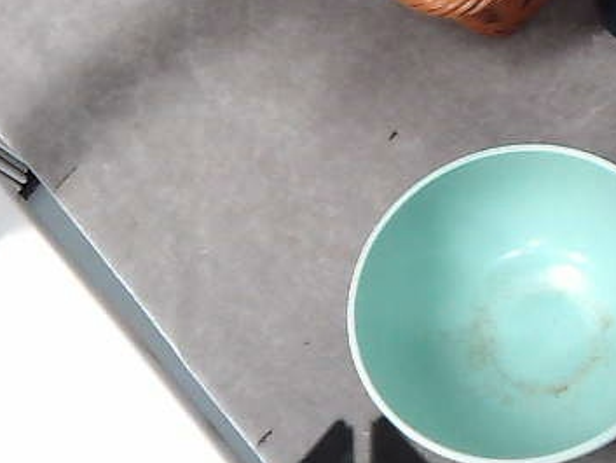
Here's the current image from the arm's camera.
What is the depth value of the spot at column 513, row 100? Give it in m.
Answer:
0.370 meters
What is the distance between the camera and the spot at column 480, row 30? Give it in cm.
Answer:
38.7 centimeters
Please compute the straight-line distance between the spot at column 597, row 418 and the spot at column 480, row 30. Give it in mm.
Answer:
203 millimeters
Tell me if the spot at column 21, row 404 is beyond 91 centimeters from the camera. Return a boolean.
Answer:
false
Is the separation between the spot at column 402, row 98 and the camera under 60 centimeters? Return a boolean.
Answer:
true
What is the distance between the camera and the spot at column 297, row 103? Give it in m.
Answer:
0.430 meters
